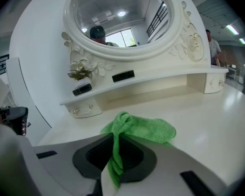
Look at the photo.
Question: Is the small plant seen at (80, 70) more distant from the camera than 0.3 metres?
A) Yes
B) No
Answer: B

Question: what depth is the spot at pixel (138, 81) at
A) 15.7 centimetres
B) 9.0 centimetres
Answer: A

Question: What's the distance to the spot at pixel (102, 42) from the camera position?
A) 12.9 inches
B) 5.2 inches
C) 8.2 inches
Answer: C

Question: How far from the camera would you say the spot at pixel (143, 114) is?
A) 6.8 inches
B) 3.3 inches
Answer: A

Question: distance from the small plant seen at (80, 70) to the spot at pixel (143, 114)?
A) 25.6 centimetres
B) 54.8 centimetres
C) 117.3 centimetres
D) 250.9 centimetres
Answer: A

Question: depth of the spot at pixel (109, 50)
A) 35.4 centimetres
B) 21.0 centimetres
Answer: B

